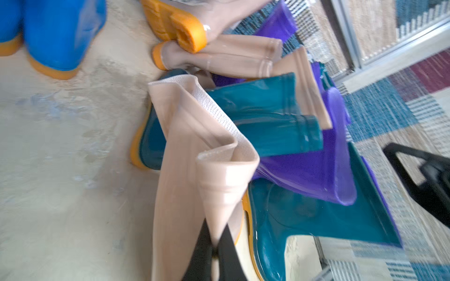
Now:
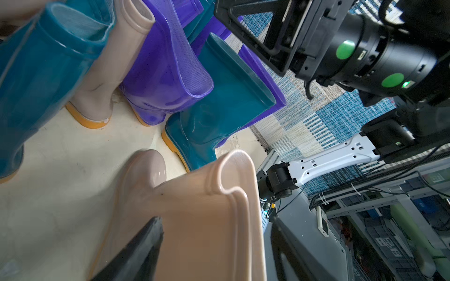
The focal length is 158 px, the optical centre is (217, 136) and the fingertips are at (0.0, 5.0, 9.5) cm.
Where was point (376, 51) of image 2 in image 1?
out of view
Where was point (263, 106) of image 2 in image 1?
[383, 238]
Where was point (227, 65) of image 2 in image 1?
[357, 177]
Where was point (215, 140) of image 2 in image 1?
[297, 231]
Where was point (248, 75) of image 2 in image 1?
[379, 197]
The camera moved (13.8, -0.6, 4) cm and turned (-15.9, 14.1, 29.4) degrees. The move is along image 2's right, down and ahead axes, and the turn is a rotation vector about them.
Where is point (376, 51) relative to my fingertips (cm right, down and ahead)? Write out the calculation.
Same point in image 1: out of view, so can't triangulate
Depth by eye ~ 14.3 cm
Right of the camera ~ 14.5 cm
Down from the camera ~ -7.3 cm
From the fingertips = (right, down, depth) - fingertips = (14.5, -7.3, 14.3) - (0.0, 5.0, 9.5) = (14.5, -12.3, 4.8) cm
Would closing now pinch that exact spot? no
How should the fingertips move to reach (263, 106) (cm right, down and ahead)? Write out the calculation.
Same point in image 1: (383, 238)
Lens distortion: small
With the camera's turn undone = (383, 238) rotated by (15.9, -14.1, -29.4) degrees = (323, 112)
Shift in x = 323 - 263 = 60 px
Pixels from centre = 323 - 217 = 106 px
Depth = (focal length * move right - pixels from centre * move ahead) / shift = (158 * 13.8 - 106 * 4) / 60 = (2180.4 - 424) / 60 = 1756.4 / 60 = 29.3 cm
Right of the camera ~ 8.5 cm
Down from the camera ~ -5.3 cm
From the fingertips = (right, down, depth) - fingertips = (8.5, -5.3, 29.3) - (0.0, 5.0, 9.5) = (8.5, -10.3, 19.8) cm
Would closing now pinch that exact spot? no
